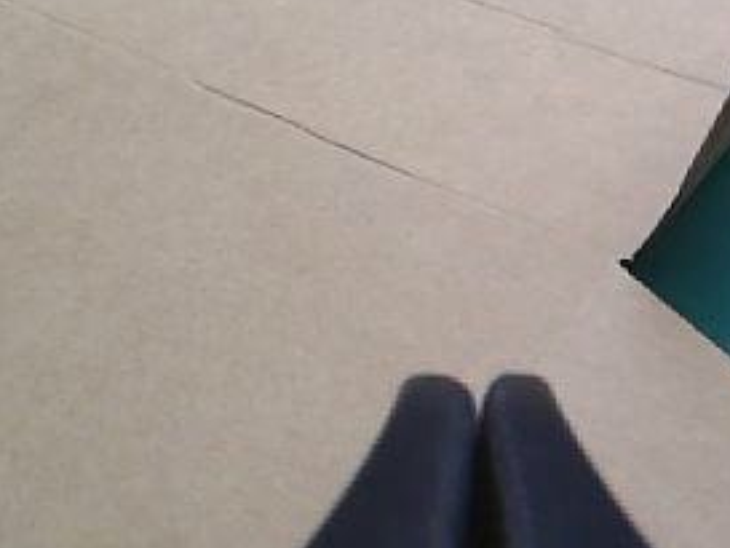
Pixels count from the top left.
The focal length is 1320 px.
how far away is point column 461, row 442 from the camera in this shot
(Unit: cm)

11 centimetres

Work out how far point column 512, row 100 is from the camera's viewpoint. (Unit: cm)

42 centimetres

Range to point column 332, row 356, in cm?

35 centimetres

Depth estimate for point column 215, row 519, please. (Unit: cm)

32 centimetres

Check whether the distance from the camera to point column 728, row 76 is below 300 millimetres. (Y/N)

N

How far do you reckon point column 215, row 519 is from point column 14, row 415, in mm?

61 millimetres

